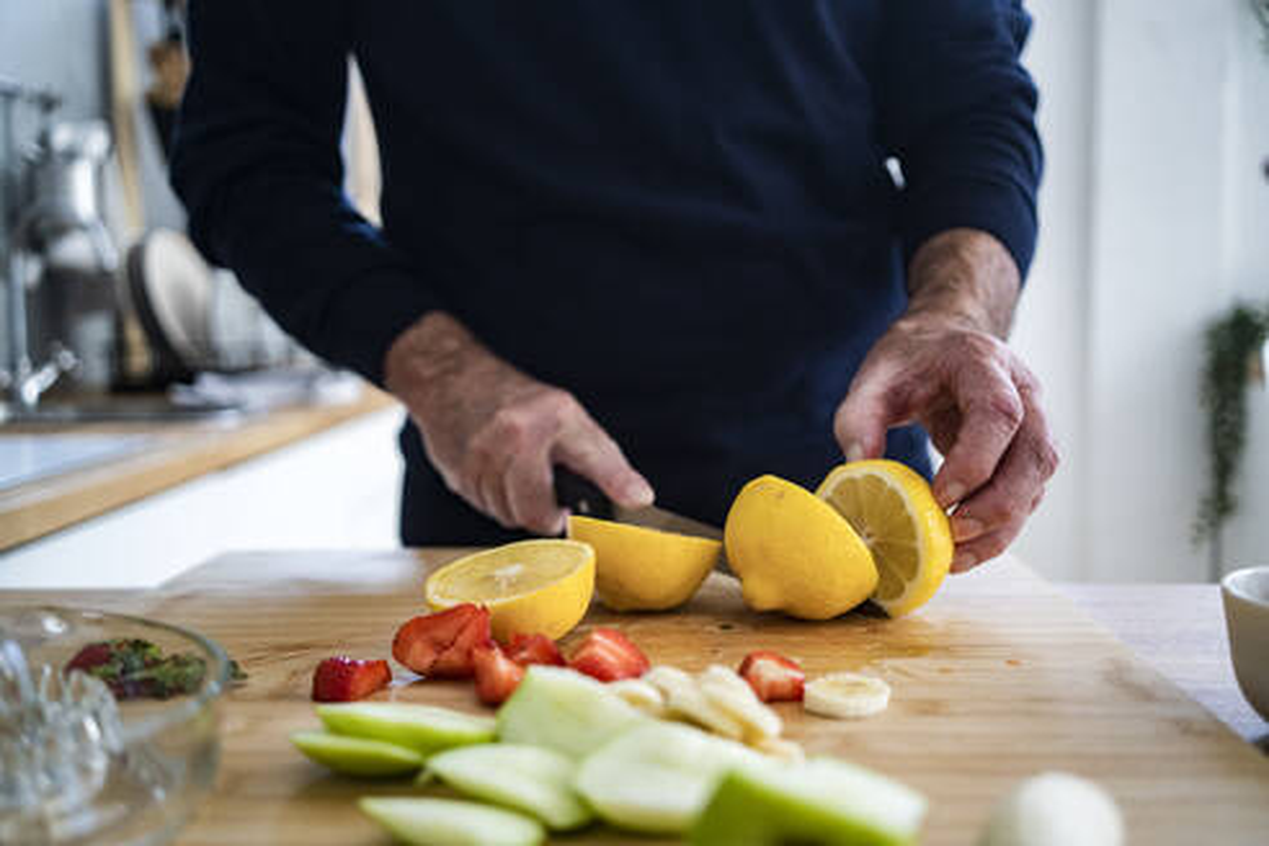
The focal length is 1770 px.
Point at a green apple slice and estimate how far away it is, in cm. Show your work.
Location: (659, 775)
Edges: (581, 793), (772, 762)
Size in pixels = √((772 - 581)² + (793 - 762)²) = 193 px
Physical size ≈ 6.0 cm
Depth = focal length · physical size / size in pixels = 1770 · 6.0 / 193 = 55.0 cm
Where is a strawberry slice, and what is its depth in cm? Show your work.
Location: (442, 640)
Edges: (393, 656), (488, 622)
Size in pixels = √((488 - 393)² + (656 - 622)²) = 101 px
Physical size ≈ 3.9 cm
Depth = focal length · physical size / size in pixels = 1770 · 3.9 / 101 = 68.3 cm
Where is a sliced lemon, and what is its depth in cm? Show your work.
Location: (522, 586)
Edges: (424, 589), (594, 584)
Size in pixels = √((594 - 424)² + (589 - 584)²) = 170 px
Physical size ≈ 7.0 cm
Depth = focal length · physical size / size in pixels = 1770 · 7.0 / 170 = 72.9 cm
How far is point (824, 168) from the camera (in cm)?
95.2
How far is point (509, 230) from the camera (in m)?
0.950
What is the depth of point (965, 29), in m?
0.956
